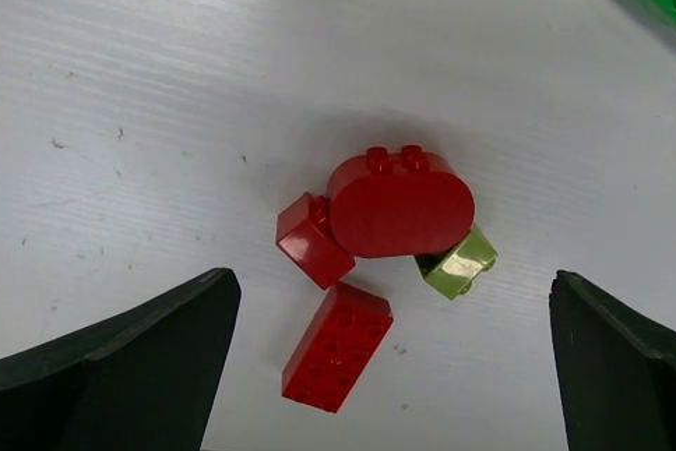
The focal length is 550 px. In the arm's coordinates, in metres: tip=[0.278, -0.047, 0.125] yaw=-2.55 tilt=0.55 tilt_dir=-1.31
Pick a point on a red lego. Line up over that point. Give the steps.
Red lego: at (352, 321)
Where the gripper would land: (349, 190)
Error right in the picture ≈ 0.001 m
Error up in the picture ≈ -0.069 m
Picture right, in the arm's axes = (cos(yaw), sin(yaw)) = (cos(-2.55), sin(-2.55)) = (-0.830, -0.558)
Picture up, in the arm's axes = (-sin(yaw), cos(yaw)) = (0.558, -0.830)
Move = error right × picture right + error up × picture up = 0.001 × (-0.830, -0.558) + (-0.069) × (0.558, -0.830) = (-0.039, 0.057) m
Target = tip + move = (0.278, -0.047) + (-0.039, 0.057) = (0.239, 0.010) m
Length of the move = √((-0.039)² + 0.057²) = 0.069 m
Already lined up (within 0.02 m)? 0.069 ≥ 0.02, so no
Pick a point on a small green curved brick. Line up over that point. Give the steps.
Small green curved brick: at (451, 272)
Where the gripper would land: (349, 190)
Error right in the picture ≈ 0.046 m
Error up in the picture ≈ -0.041 m
Picture right, in the arm's axes = (cos(yaw), sin(yaw)) = (cos(-2.55), sin(-2.55)) = (-0.830, -0.558)
Picture up, in the arm's axes = (-sin(yaw), cos(yaw)) = (0.558, -0.830)
Move = error right × picture right + error up × picture up = 0.046 × (-0.830, -0.558) + (-0.041) × (0.558, -0.830) = (-0.061, 0.008) m
Target = tip + move = (0.278, -0.047) + (-0.061, 0.008) = (0.217, -0.039) m
Length of the move = √((-0.061)² + 0.008²) = 0.062 m
Already lined up (within 0.02 m)? 0.062 ≥ 0.02, so no
